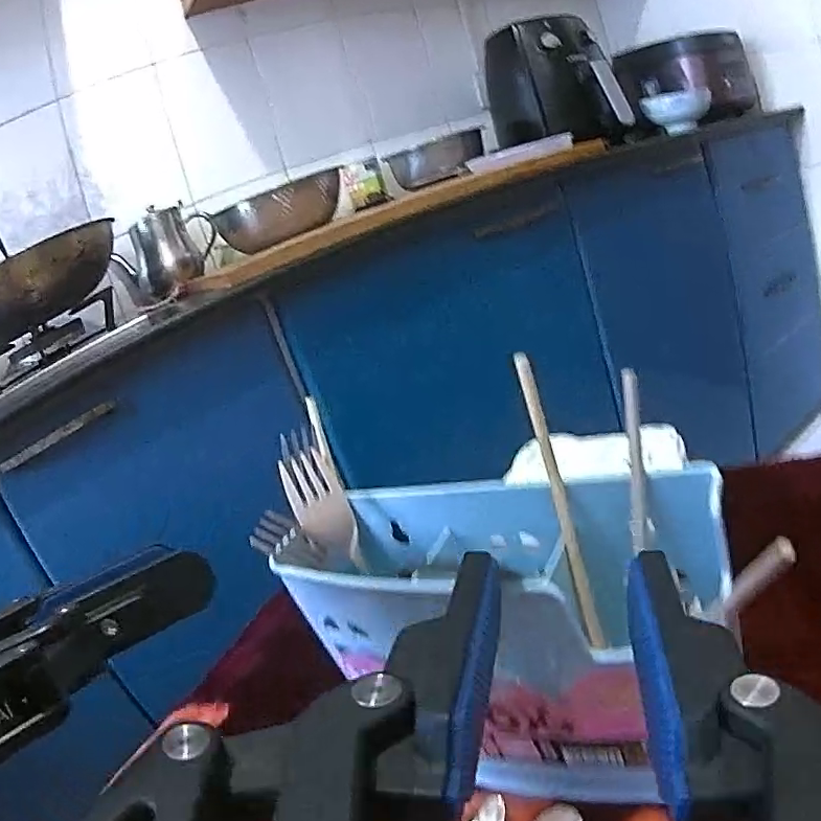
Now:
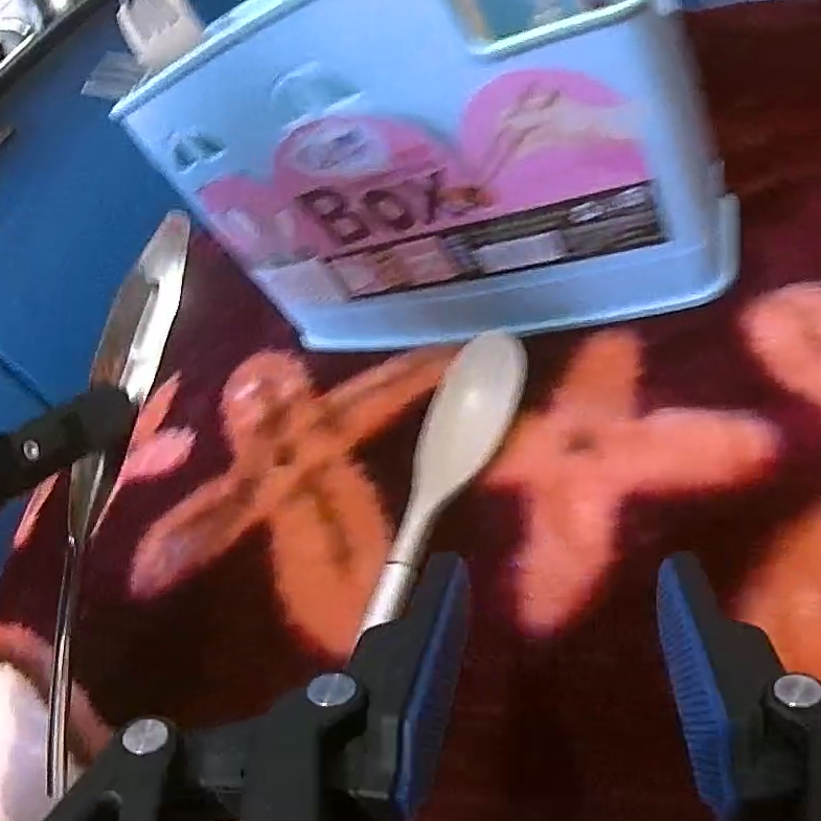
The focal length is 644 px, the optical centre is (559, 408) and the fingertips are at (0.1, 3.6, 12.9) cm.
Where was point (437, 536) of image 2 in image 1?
out of view
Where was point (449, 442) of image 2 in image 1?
out of view
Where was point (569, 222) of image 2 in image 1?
[635, 749]
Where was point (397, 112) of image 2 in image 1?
[524, 678]
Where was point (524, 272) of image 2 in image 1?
[593, 766]
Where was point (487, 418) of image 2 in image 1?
out of view
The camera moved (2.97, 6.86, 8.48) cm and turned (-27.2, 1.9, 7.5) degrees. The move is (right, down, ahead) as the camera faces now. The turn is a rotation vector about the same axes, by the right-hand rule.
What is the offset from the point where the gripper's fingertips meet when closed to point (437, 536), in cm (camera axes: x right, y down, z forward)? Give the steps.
Match in image 1: out of view, so can't triangulate
Estimated depth ≈ 18.1 cm
Right of the camera = (x - centre x) * depth / focal length = (437 - 559) * 18.1 / 644 = -3.4 cm
Down from the camera = (y - centre y) * depth / focal length = (536 - 408) * 18.1 / 644 = 3.6 cm
From the fingertips = (right, down, depth) - fingertips = (-3.4, 3.6, 18.1) - (0.1, 3.6, 12.9) = (-3.5, 0.0, 5.2) cm
Between the fingers? no
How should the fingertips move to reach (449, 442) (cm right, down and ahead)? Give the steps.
Match in image 1: out of view, so can't triangulate
Estimated depth ≈ 19.1 cm
Right of the camera = (x - centre x) * depth / focal length = (449 - 559) * 19.1 / 644 = -3.3 cm
Down from the camera = (y - centre y) * depth / focal length = (442 - 408) * 19.1 / 644 = 1.0 cm
From the fingertips = (right, down, depth) - fingertips = (-3.3, 1.0, 19.1) - (0.1, 3.6, 12.9) = (-3.4, -2.6, 6.2) cm
Between the fingers? no
